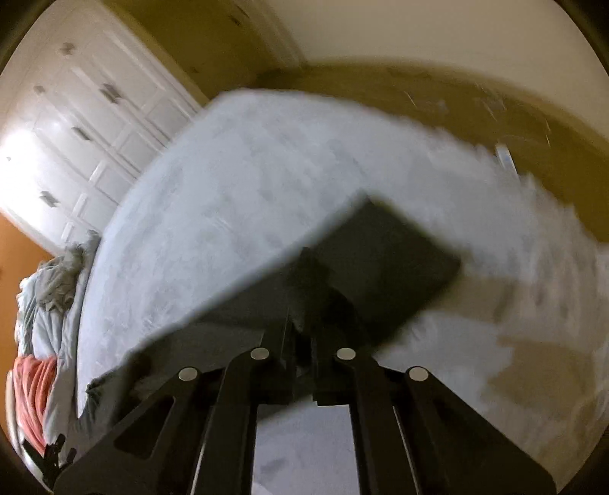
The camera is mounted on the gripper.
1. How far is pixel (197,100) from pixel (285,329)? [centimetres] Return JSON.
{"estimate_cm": 228.0}
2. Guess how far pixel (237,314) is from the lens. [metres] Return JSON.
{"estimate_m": 0.197}
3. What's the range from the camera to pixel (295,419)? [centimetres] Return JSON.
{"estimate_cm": 12.6}
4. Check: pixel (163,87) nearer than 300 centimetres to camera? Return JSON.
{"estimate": true}
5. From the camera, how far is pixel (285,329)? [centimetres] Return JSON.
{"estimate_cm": 9.8}
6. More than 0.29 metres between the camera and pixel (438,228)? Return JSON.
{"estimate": false}
